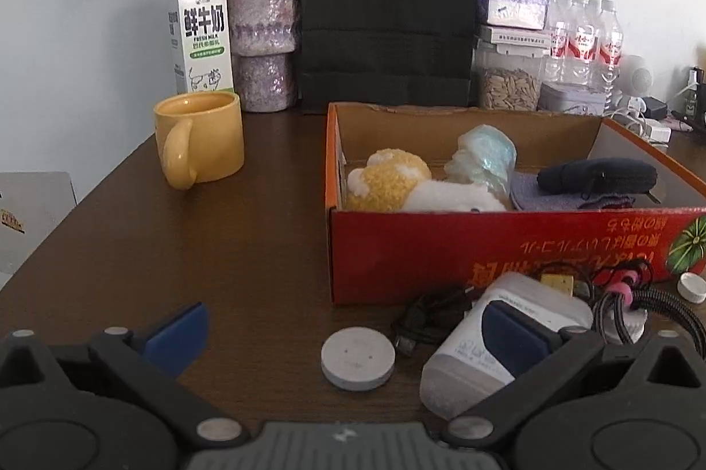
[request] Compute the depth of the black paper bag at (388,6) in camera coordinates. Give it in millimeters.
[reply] 575mm, roughly.
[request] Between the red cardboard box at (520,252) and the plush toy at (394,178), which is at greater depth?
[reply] The plush toy is the more distant one.
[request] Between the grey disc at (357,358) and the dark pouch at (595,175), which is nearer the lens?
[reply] The grey disc sits closer.
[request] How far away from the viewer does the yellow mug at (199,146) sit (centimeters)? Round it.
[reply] I'd estimate 41cm.
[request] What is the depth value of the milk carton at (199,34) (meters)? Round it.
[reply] Maybe 0.54m.
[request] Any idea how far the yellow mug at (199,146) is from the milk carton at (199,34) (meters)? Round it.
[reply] The distance is about 0.22m.
